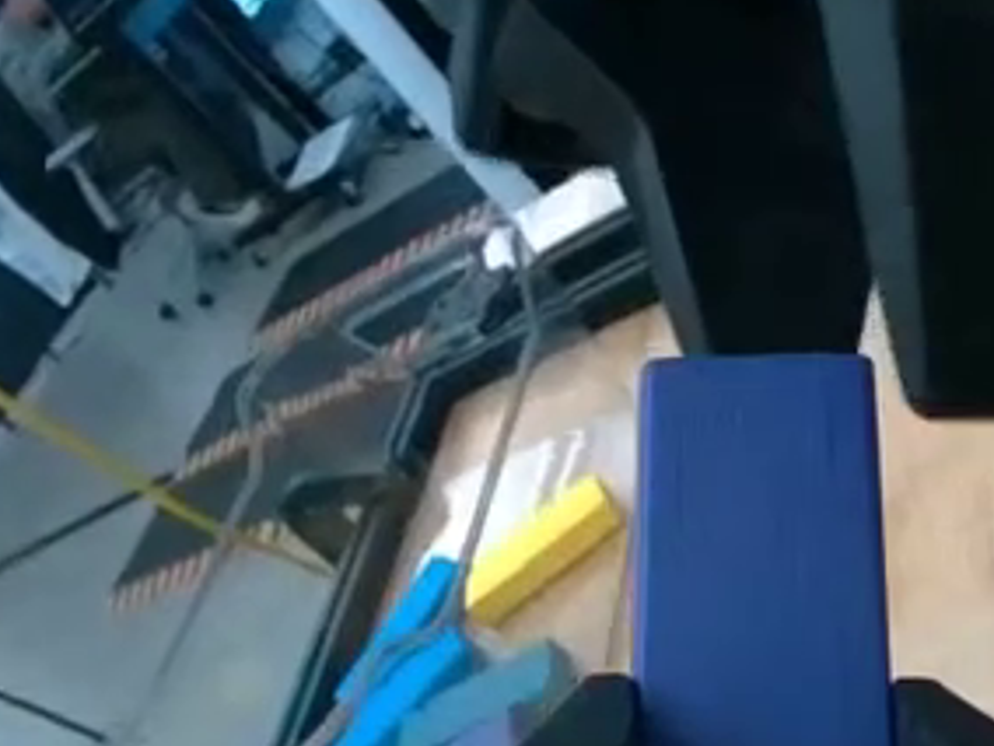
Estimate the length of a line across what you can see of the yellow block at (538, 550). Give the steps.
Physical size ≈ 7.5 cm
Edges: (465, 608), (608, 495)
Apparent size = √((608 − 465)² + (608 − 495)²) = 182 px
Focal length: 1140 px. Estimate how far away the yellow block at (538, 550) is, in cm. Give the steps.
Depth = focal length × physical size ÷ apparent size = 1140 × 7.5 ÷ 182 = 47.0 cm
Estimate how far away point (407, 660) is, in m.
0.466
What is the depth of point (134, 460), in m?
3.801
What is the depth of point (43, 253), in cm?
455.8
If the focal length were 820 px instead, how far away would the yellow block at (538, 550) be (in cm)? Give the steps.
Depth = focal length × physical size ÷ apparent size = 820 × 7.5 ÷ 182 = 33.8 cm
